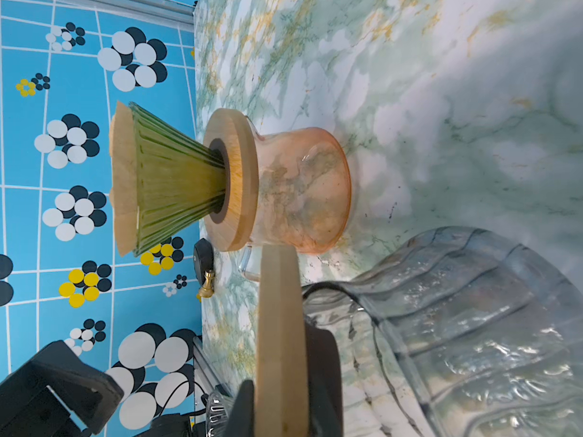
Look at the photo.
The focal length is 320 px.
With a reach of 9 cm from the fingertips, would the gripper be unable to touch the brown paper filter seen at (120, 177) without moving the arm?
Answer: yes
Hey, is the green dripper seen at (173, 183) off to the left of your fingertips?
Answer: yes
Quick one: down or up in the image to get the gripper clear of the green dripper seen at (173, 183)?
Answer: down
